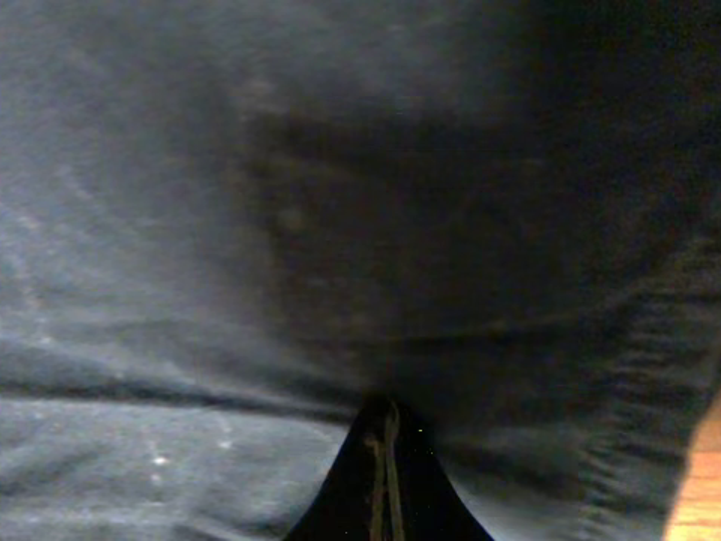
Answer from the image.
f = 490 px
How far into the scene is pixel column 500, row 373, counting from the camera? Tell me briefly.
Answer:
Depth: 8.7 cm.
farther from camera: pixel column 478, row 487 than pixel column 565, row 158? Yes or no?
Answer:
Yes
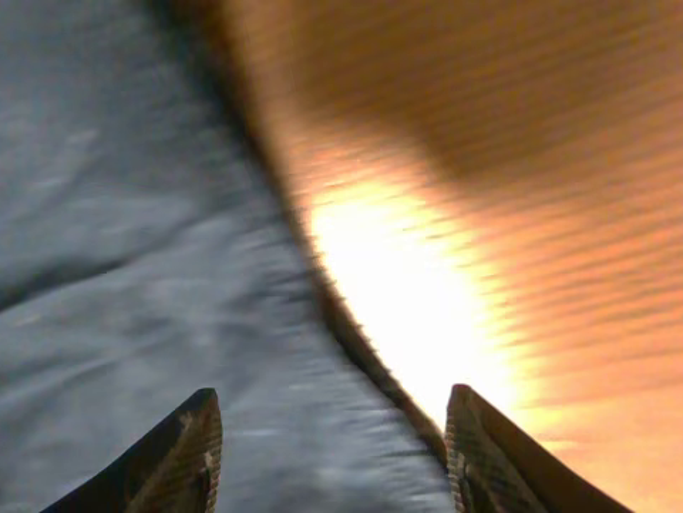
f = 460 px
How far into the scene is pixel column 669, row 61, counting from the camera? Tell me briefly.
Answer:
Depth: 11.6 cm.
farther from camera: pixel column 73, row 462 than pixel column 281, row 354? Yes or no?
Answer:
Yes
